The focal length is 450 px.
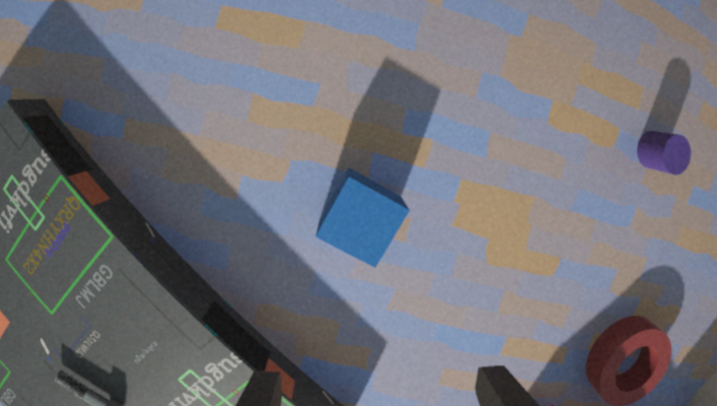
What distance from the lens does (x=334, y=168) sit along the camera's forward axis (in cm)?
20.5

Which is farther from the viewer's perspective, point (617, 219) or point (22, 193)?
point (617, 219)

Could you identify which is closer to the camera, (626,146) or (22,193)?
(22,193)

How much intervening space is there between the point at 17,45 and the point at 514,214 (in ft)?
0.924

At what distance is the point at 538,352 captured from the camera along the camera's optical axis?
230 mm

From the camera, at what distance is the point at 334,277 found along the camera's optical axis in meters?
0.216

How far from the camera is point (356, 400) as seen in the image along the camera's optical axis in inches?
9.16

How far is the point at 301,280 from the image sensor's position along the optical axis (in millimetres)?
216

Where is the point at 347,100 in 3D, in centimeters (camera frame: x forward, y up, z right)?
(19.8, 4.6, -0.5)

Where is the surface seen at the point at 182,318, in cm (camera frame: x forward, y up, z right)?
(18.6, -5.2, -7.9)

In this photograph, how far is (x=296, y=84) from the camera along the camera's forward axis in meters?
0.196

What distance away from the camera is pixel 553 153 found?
20.6 cm

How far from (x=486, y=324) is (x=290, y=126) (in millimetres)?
143

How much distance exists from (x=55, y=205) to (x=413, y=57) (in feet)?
0.590

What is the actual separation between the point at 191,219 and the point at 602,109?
0.706 feet

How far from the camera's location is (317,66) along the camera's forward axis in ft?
0.639
